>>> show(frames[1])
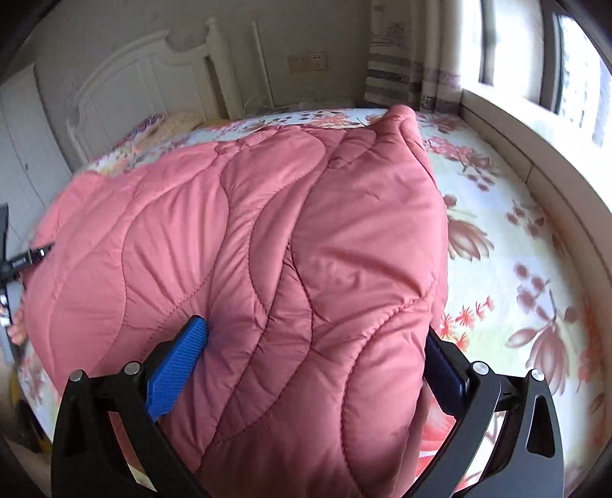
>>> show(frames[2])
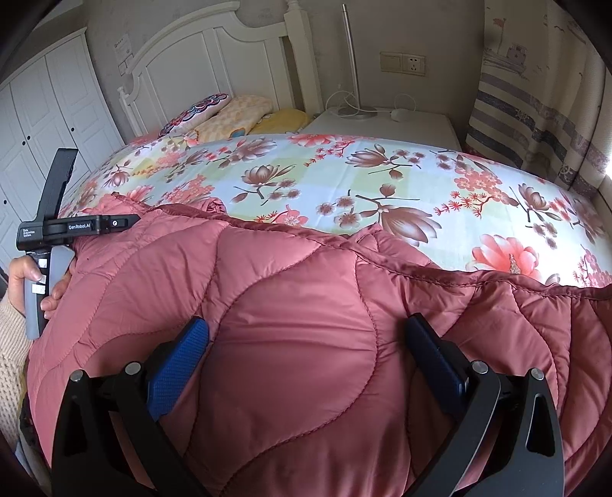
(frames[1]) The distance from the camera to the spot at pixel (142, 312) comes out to 111 mm.
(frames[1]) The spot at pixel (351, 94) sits 895 mm from the camera.
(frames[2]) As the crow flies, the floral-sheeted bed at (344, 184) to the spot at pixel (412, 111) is 779 mm.
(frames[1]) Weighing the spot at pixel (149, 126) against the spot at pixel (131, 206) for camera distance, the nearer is the spot at pixel (131, 206).
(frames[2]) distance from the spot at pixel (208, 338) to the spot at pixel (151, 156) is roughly 479 mm
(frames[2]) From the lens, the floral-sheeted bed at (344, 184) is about 233 mm away.
